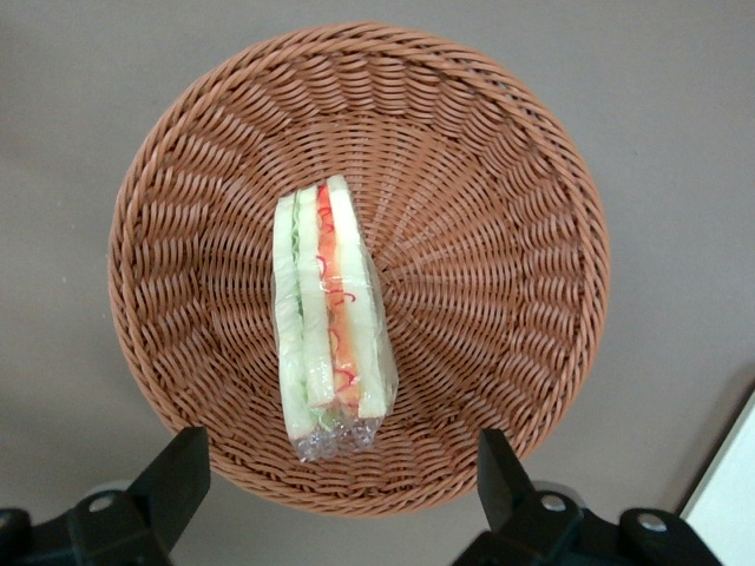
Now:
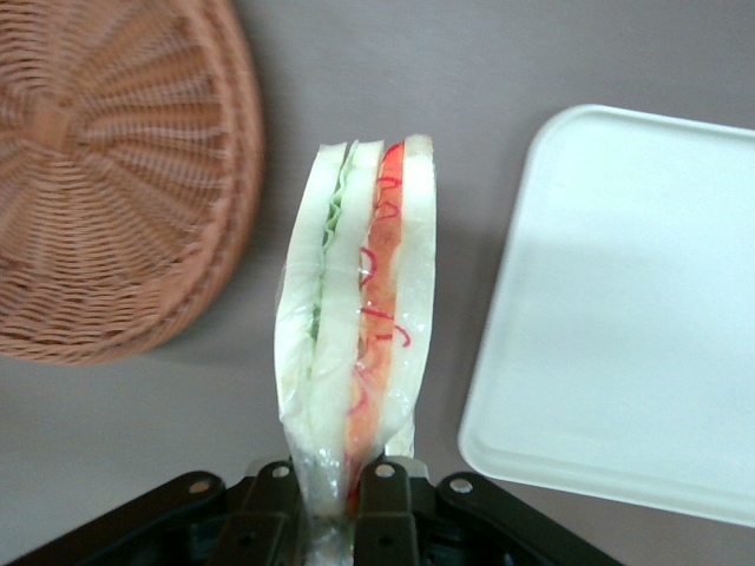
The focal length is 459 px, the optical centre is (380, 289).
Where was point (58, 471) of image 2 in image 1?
out of view
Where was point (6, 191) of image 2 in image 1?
hidden
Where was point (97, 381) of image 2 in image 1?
[279, 507]
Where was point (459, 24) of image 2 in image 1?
[725, 278]
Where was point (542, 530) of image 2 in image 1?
on the gripper
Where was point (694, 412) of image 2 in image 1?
out of view
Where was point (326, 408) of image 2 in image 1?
moved
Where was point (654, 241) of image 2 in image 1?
out of view
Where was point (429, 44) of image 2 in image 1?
[697, 287]
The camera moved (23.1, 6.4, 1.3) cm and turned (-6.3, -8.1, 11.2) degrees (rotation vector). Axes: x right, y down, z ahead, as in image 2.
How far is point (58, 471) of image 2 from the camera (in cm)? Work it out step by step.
Match in image 1: out of view, so can't triangulate
Estimated depth: about 39.6 cm
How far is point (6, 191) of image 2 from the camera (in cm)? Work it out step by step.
Match in image 1: hidden, so can't triangulate
Estimated depth: about 30.5 cm
